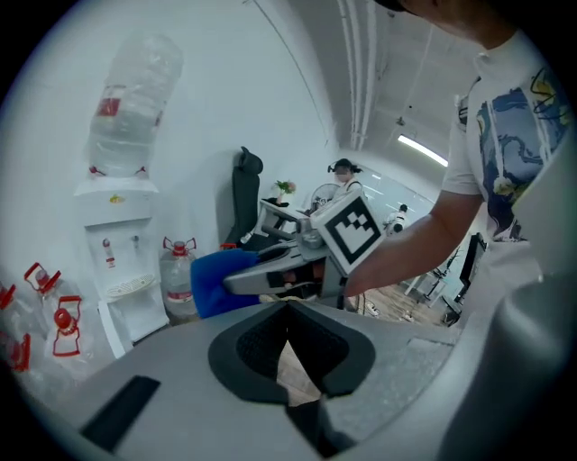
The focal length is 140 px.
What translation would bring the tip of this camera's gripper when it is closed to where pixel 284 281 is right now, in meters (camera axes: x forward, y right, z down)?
(0.036, -0.013, 0.003)

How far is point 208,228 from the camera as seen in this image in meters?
1.02

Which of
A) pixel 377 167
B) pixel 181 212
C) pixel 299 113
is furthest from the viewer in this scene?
pixel 377 167

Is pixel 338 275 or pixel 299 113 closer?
pixel 338 275

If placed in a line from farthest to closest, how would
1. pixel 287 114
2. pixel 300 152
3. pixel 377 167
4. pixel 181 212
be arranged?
pixel 377 167, pixel 300 152, pixel 287 114, pixel 181 212

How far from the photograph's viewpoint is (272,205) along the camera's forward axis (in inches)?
57.70

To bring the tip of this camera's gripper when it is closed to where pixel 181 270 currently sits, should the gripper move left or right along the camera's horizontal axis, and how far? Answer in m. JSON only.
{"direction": "left", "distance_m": 0.606}

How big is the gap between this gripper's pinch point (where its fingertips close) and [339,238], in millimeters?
64

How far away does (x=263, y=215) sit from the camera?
1575 mm

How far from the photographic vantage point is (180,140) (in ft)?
1.78

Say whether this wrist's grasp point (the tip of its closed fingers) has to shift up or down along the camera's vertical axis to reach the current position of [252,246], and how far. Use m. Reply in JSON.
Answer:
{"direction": "down", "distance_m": 0.086}

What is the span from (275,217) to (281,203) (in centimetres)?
24.3

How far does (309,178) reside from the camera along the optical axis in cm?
246.6

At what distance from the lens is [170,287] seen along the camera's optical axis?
1.995ft

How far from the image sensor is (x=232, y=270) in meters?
0.16

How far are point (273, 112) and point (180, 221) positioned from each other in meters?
1.19

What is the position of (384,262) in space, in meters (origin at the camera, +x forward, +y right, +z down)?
(0.177, 0.143, 0.047)

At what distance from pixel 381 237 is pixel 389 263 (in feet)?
0.25

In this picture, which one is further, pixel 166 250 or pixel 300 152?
pixel 300 152

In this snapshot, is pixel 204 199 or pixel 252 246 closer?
pixel 204 199

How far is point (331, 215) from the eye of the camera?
125 mm

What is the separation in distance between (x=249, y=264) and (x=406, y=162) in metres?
4.30

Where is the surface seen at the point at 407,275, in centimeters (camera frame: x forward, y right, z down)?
(17.5, 19.3, 7.2)

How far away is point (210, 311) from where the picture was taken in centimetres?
14.1

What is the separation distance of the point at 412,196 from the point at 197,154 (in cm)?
462.3

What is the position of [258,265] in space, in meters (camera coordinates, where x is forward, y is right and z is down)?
(0.159, -0.036, 0.041)

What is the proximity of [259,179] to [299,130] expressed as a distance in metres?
0.93
